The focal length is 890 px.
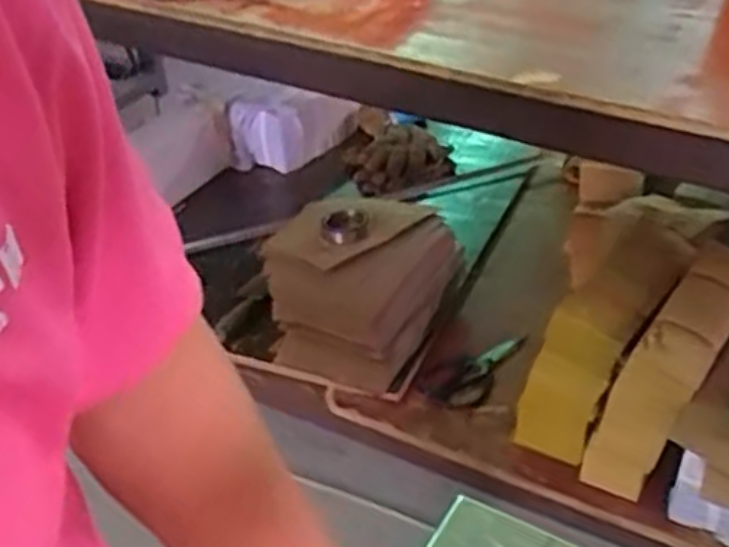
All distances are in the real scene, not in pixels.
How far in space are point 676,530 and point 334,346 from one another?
1.573 feet

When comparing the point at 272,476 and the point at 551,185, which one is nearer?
the point at 272,476

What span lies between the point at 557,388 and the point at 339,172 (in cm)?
73.4

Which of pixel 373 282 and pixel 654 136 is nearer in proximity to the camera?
pixel 654 136

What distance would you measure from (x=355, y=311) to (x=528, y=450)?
28.9cm

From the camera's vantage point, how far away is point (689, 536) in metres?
1.021

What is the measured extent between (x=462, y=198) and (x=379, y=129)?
23.2 centimetres

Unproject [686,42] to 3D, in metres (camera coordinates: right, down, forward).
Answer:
(0.312, -0.224, 0.850)

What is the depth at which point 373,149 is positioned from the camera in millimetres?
1650

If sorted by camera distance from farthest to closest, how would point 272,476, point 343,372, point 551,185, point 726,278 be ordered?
1. point 551,185
2. point 343,372
3. point 726,278
4. point 272,476

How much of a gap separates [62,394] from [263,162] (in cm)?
139.6

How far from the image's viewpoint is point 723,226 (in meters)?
1.178

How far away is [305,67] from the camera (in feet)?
3.017

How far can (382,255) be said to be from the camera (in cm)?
124.9

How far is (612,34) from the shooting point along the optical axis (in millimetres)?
921

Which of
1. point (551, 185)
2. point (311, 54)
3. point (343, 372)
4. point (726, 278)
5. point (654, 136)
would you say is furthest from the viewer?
point (551, 185)

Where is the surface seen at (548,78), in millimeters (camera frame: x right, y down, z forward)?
(170, -179, 812)

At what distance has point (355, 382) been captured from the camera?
1.190m

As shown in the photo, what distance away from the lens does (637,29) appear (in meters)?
0.920

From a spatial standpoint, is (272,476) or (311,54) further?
(311,54)

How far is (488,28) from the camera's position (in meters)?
0.900

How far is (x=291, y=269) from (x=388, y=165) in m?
0.451

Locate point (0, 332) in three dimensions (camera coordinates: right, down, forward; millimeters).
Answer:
(-100, 16, 250)
